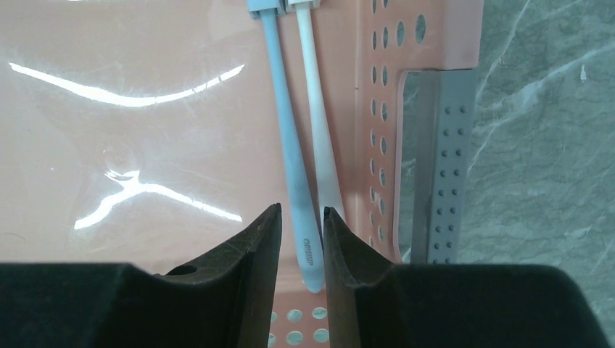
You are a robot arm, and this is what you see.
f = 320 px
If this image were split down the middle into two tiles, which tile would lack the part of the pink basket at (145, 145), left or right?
Right
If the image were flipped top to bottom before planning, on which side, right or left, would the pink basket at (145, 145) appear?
Left
